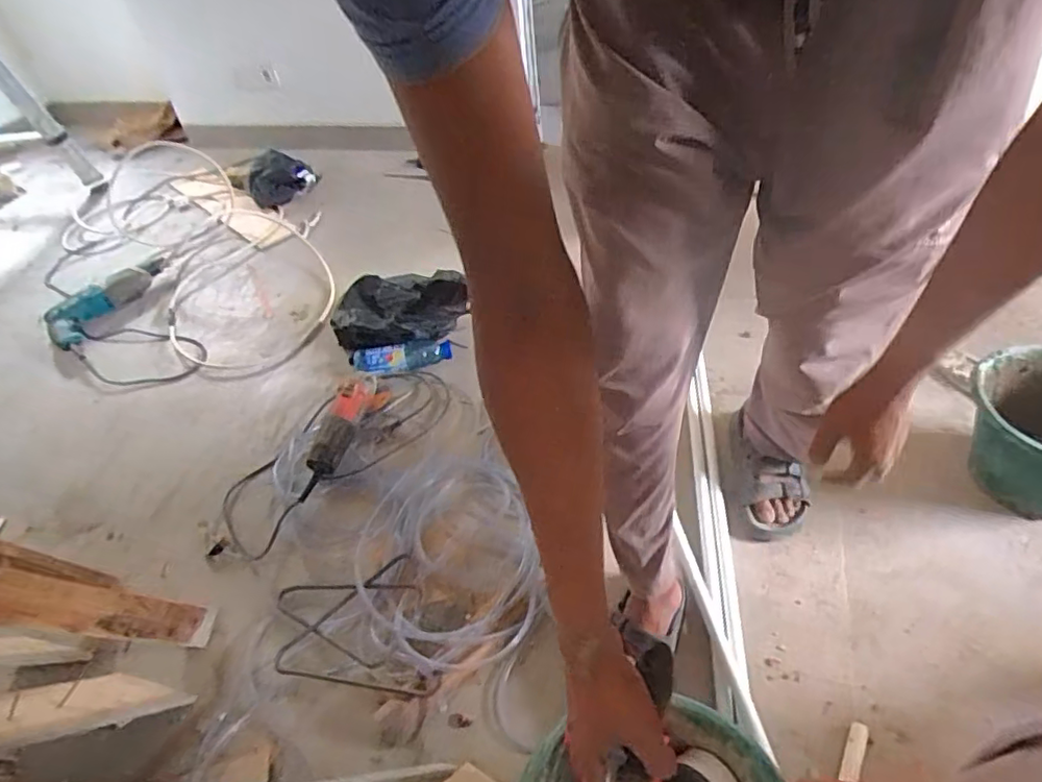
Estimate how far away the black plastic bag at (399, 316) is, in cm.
138.1
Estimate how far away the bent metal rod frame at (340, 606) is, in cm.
90.4
